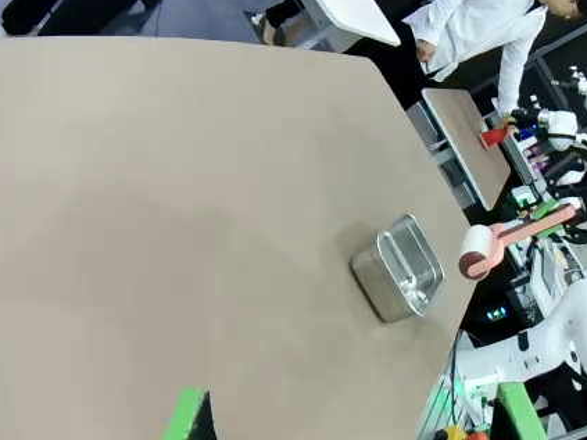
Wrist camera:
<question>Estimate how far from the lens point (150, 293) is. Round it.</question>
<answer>41 centimeters</answer>
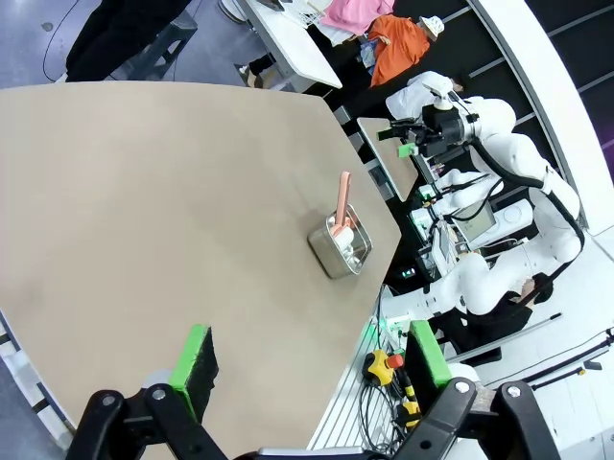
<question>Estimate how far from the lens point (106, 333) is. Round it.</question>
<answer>29 centimeters</answer>
